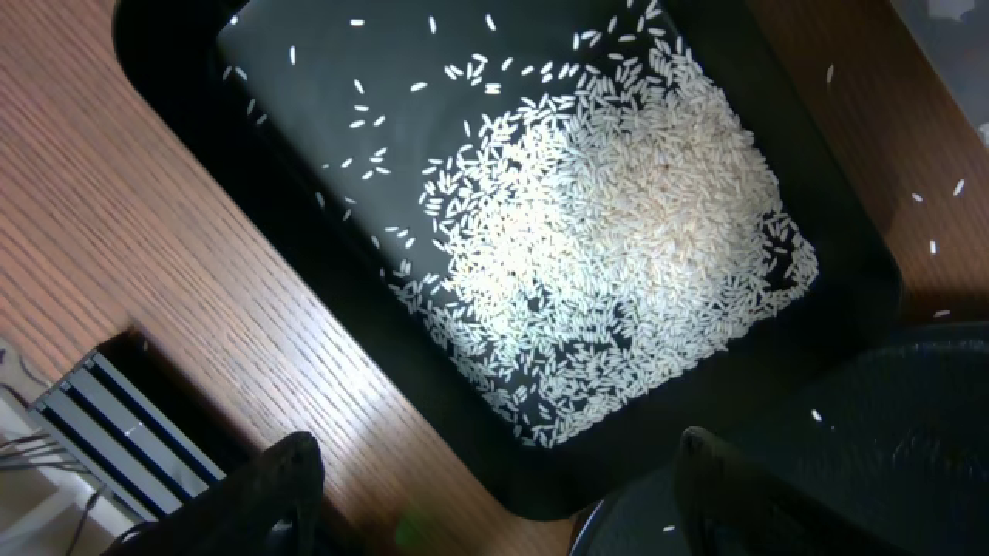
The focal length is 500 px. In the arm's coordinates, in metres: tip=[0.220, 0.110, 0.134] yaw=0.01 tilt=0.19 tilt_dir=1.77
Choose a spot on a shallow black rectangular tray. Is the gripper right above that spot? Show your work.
Shallow black rectangular tray: pixel (544, 484)
Going straight down, the gripper lands at: (506, 269)
Offset right in the image ~ 0.021 m
Offset up in the image ~ -0.104 m
Image right, in the arm's axes = (cos(yaw), sin(yaw)) = (cos(0.01), sin(0.01)) = (1.000, 0.010)
Image up, in the arm's axes = (-sin(yaw), cos(yaw)) = (-0.010, 1.000)
Move = offset right * image right + offset up * image up = 0.021 * (1.000, 0.010) + (-0.104) * (-0.010, 1.000) = (0.022, -0.104) m
New position = tip + move = (0.220, 0.110) + (0.022, -0.104) = (0.242, 0.006) m
Distance to move = sqrt(0.022**2 + (-0.104)**2) = 0.106 m
Lined up (within 0.02 m)? 0.106 >= 0.02, so no
